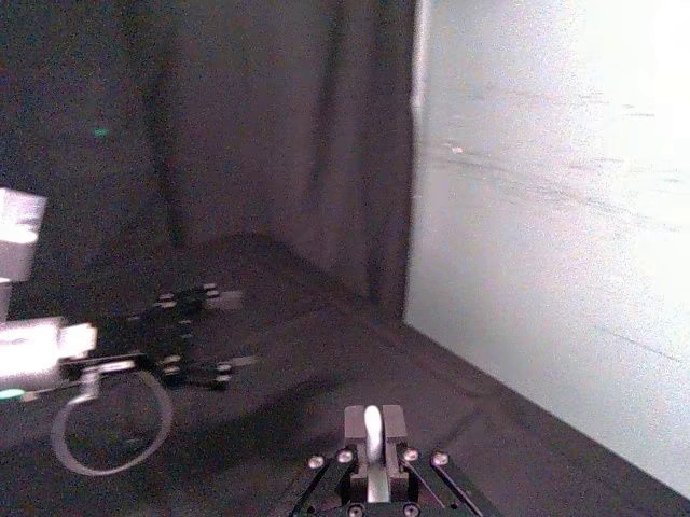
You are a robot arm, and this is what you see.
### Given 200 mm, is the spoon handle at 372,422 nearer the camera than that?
yes

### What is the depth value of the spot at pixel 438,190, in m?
0.870 m

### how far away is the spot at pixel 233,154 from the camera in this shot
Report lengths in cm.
81.0 cm

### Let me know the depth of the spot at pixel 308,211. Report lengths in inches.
35.8 in

